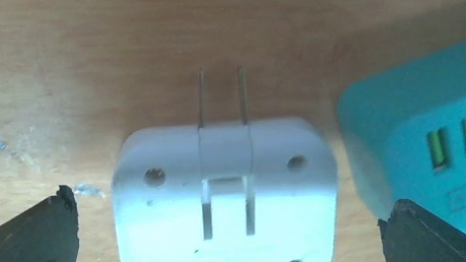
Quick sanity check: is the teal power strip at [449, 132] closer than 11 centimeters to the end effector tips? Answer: yes
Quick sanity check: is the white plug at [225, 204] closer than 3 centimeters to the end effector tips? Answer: yes
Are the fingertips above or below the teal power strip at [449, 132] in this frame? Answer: below
